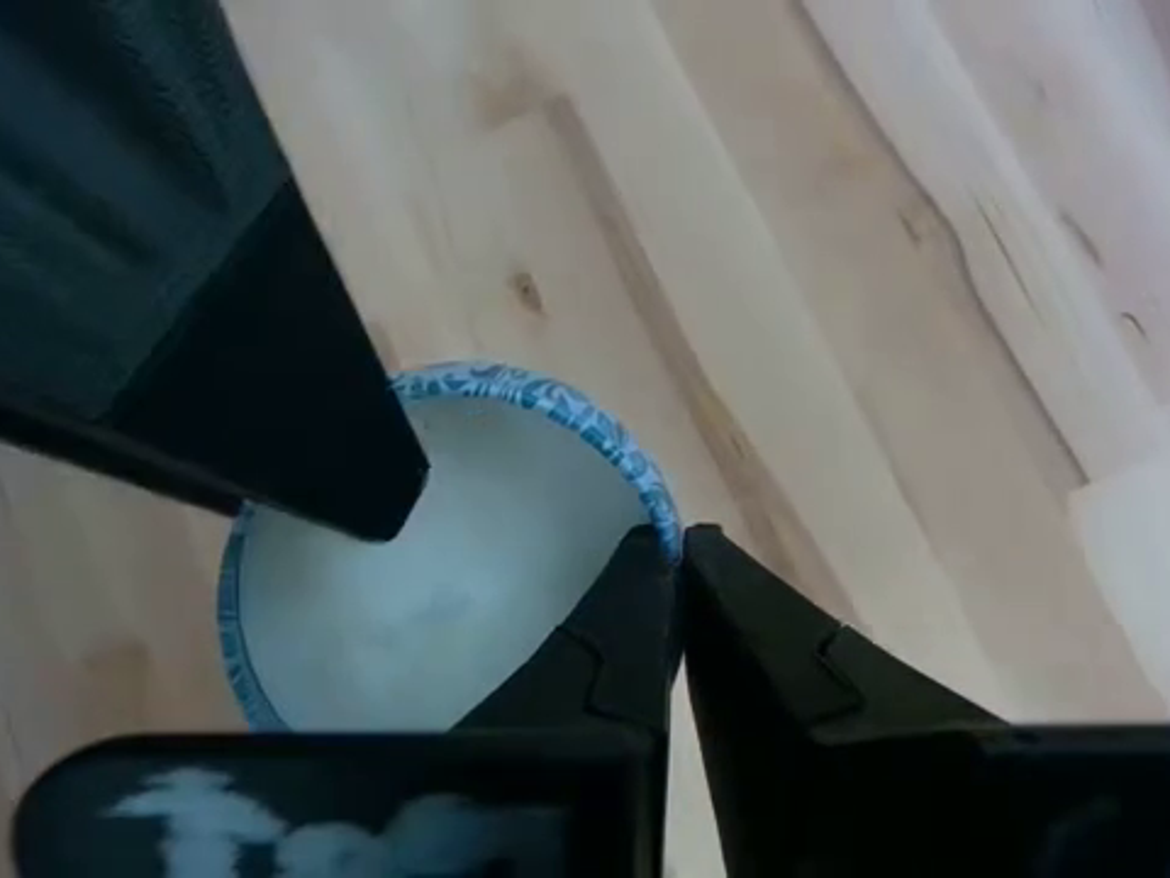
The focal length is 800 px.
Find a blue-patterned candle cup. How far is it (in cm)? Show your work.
Pixel: (379, 632)
Edges: (235, 688), (610, 416)
Apparent size = √((610 − 235)² + (688 − 416)²) = 463 px
True size ≈ 6.0 cm
Depth = focal length × true size ÷ apparent size = 800 × 6.0 ÷ 463 = 10.4 cm
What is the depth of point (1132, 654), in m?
0.263
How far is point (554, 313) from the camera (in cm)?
31.2
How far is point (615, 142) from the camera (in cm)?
31.1
